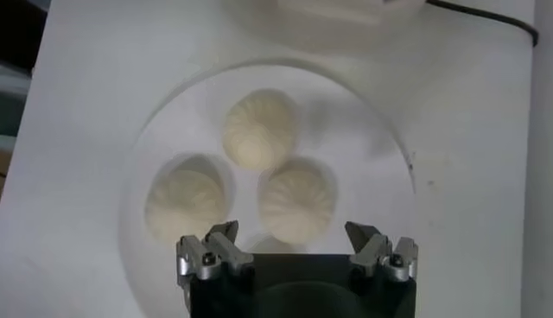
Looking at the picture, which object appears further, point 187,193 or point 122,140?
point 122,140

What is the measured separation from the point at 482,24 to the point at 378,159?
23.2cm

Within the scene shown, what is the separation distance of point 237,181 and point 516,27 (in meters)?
0.409

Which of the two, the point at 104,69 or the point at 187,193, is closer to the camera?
the point at 187,193

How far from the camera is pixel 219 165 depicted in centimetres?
31.7

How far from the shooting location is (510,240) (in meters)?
0.339

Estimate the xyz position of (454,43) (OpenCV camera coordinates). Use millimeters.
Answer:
(222, -149, 358)

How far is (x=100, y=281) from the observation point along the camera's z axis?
30.0cm

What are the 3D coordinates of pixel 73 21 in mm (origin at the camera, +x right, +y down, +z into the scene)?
(-238, -161, 324)

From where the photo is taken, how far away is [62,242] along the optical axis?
0.986 feet

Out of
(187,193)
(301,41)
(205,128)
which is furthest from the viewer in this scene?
(301,41)

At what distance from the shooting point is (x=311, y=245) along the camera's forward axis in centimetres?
31.9

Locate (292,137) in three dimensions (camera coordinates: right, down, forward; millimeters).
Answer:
(14, -25, 320)

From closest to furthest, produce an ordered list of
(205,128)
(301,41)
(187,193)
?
(187,193) < (205,128) < (301,41)

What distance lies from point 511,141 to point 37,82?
566 mm

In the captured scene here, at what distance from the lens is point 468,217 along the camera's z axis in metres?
0.338

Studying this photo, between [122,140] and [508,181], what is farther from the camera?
[508,181]

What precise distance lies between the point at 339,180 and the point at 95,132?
0.280 meters

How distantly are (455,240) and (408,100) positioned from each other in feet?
0.580

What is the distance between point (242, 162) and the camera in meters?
0.308

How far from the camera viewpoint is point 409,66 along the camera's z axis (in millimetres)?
351

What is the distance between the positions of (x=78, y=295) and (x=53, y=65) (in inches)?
10.03

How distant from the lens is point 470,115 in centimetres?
35.0
